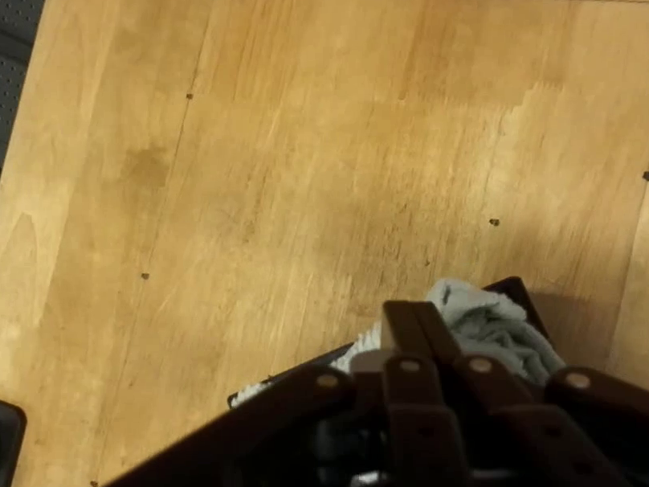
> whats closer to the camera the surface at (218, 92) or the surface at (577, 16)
surface at (577, 16)
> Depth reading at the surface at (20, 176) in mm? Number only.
469
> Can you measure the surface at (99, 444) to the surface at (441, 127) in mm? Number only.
331
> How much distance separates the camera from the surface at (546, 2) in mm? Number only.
380
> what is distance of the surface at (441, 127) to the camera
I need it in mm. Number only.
388
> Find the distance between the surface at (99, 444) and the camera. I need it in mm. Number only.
425
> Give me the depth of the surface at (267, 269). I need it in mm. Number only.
406
